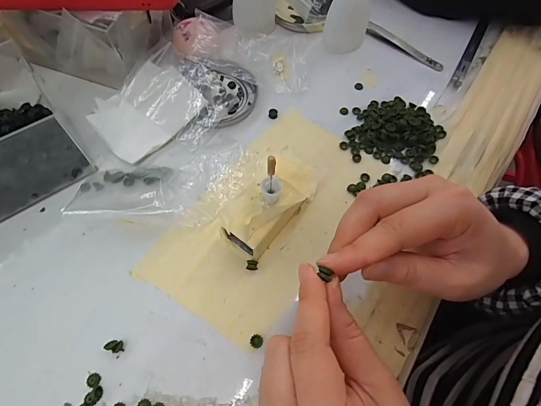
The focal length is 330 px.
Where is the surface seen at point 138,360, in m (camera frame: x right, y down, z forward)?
(-0.088, 0.105, 0.221)

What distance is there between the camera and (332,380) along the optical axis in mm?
140

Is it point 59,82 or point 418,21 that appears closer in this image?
point 59,82

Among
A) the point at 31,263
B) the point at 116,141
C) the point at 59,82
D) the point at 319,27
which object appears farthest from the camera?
the point at 319,27

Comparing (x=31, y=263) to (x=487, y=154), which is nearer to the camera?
(x=31, y=263)

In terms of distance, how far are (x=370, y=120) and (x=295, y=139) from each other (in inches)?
2.82

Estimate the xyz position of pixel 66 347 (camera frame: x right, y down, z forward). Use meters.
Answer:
(-0.137, 0.097, 0.222)

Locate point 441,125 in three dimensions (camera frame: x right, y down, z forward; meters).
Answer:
(0.161, -0.073, 0.312)

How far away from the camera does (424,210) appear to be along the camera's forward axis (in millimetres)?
177

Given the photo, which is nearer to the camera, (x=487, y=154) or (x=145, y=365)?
(x=145, y=365)

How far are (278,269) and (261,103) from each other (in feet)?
0.528

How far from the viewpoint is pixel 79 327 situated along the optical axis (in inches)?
8.97

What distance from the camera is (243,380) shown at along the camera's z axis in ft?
0.713

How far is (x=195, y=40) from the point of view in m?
0.326

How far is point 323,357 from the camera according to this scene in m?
0.145

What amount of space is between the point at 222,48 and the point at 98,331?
0.894 feet

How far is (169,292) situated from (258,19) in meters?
0.286

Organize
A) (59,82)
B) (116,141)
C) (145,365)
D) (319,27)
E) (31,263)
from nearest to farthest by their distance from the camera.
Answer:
(145,365) → (31,263) → (116,141) → (59,82) → (319,27)

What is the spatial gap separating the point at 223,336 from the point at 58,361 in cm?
10.8

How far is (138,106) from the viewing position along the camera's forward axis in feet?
0.935

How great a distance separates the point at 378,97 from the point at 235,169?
165 mm

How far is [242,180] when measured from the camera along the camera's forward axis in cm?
27.5

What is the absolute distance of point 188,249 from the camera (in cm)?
25.3
